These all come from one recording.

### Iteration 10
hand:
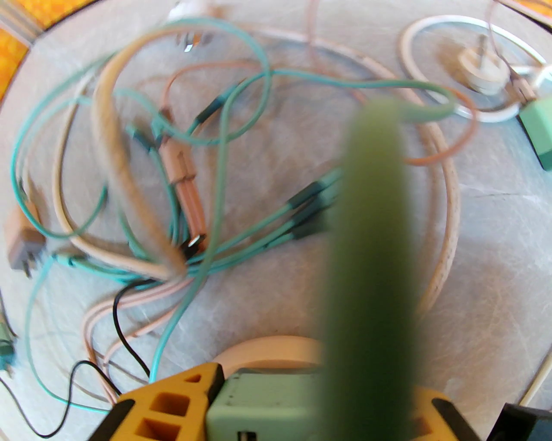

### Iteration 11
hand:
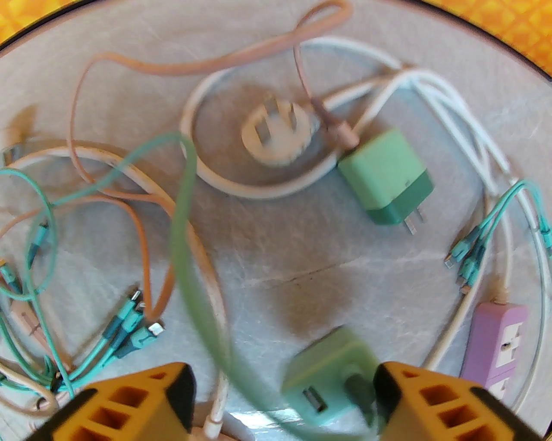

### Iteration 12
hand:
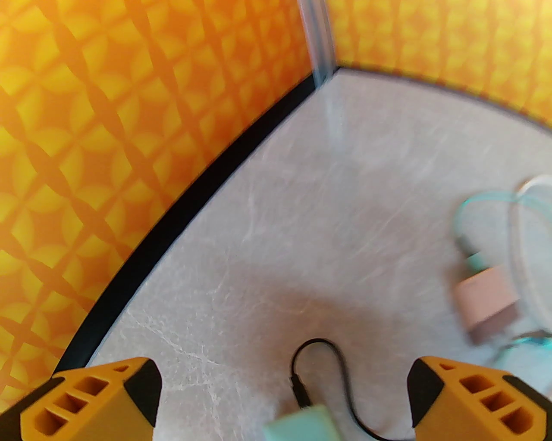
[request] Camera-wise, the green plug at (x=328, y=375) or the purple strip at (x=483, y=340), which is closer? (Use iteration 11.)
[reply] the green plug
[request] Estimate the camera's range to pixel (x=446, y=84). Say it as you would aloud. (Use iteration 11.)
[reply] seventeen centimetres
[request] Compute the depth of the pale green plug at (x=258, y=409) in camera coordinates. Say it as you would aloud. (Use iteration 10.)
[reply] six centimetres
